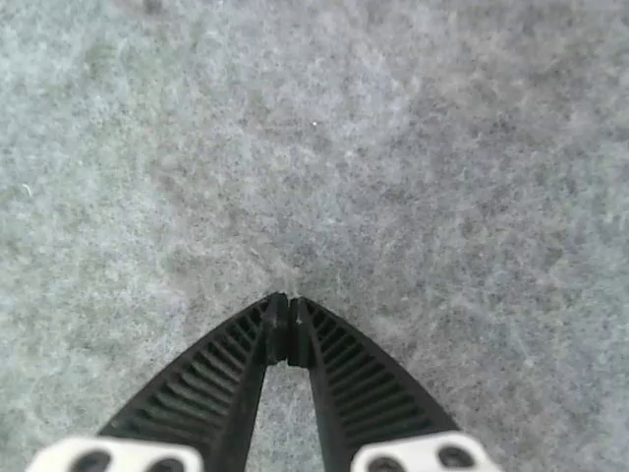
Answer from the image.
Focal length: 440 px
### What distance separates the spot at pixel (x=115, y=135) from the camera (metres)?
Estimated at 0.125 metres.

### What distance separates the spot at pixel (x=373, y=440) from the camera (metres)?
Estimated at 0.081 metres.

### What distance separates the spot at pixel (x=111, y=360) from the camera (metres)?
Estimated at 0.127 metres.

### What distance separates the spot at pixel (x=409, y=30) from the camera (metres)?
Estimated at 0.122 metres.

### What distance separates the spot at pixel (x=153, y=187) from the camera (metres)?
Estimated at 0.125 metres.

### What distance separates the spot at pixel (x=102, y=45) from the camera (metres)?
Estimated at 0.124 metres.

